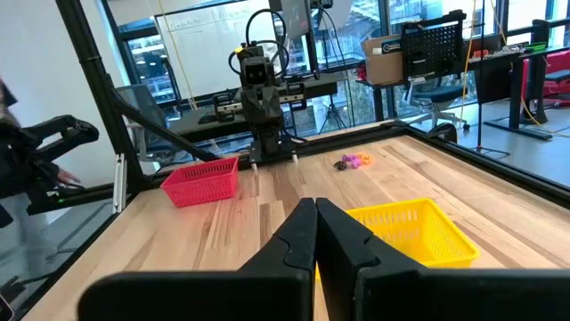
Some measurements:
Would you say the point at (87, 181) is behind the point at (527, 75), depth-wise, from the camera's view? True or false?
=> True.
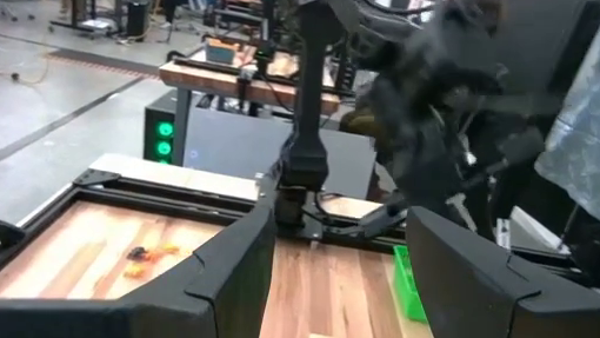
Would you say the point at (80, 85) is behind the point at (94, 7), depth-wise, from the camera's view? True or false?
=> False.
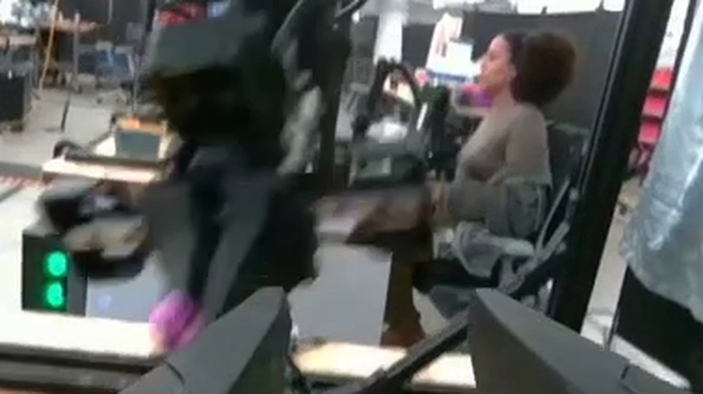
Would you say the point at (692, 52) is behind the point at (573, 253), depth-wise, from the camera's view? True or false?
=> True.
